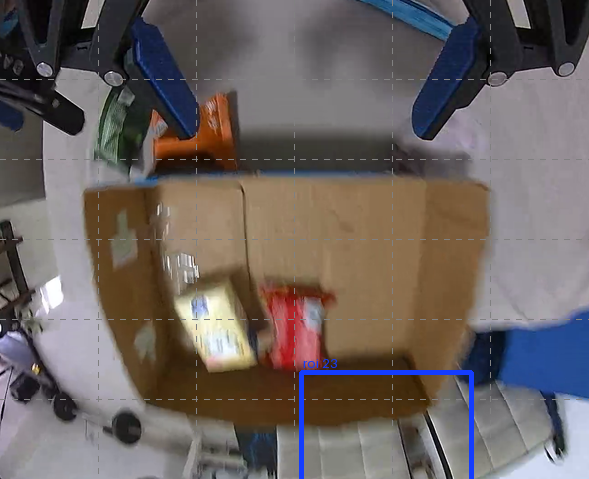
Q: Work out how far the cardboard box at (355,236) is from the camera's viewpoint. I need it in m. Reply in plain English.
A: The depth of the cardboard box at (355,236) is 0.277 meters.
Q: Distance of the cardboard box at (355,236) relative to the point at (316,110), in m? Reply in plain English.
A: Straight-line distance, the point at (316,110) to the cardboard box at (355,236): 0.129 meters.
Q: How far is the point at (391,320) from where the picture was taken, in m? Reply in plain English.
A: Measured from the camera, the point at (391,320) is 0.304 meters away.
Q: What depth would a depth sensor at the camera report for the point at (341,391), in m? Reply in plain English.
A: From the viewpoint of this photo, the point at (341,391) is 0.270 meters away.
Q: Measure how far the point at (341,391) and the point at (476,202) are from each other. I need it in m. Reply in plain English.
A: From the point at (341,391) to the point at (476,202) it is 0.231 meters.
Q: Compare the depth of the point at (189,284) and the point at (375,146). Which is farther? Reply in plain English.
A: Of the point at (189,284) and the point at (375,146), the one with the larger depth is the point at (189,284).
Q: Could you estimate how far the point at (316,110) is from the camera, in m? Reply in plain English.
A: The distance between the camera and the point at (316,110) comes out to 0.242 meters.
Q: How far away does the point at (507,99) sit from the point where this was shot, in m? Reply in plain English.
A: Seen from the camera, the point at (507,99) lies at a depth of 0.216 meters.
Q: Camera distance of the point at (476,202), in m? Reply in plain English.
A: Seen from the camera, the point at (476,202) lies at a depth of 0.180 meters.
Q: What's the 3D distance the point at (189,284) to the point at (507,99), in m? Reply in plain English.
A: The distance of the point at (189,284) from the point at (507,99) is about 0.418 meters.
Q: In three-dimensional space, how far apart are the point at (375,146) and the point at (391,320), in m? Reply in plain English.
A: Straight-line distance, the point at (375,146) to the point at (391,320): 0.195 meters.
